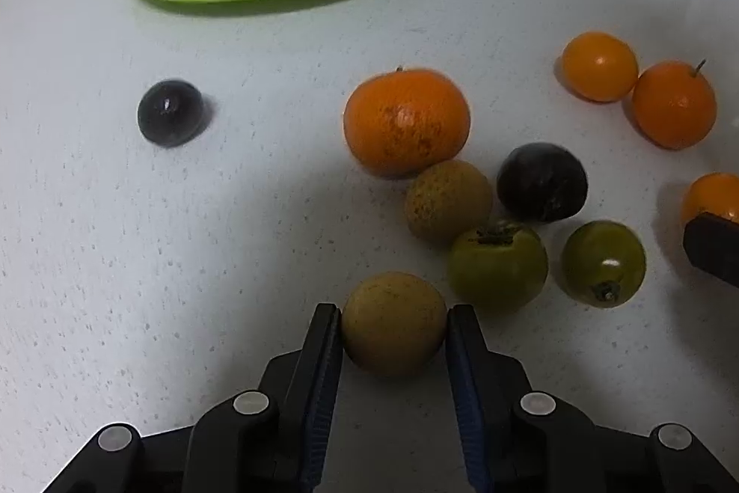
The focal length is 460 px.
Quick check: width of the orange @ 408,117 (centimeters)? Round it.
Roughly 4 centimeters.
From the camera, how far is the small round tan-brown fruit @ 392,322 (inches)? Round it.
Roughly 4 inches.
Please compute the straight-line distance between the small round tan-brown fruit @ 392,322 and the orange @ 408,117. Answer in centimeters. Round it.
Roughly 6 centimeters.
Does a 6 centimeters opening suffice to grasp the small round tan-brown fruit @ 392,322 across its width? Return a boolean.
True
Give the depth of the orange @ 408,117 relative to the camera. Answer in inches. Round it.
Roughly 5 inches.
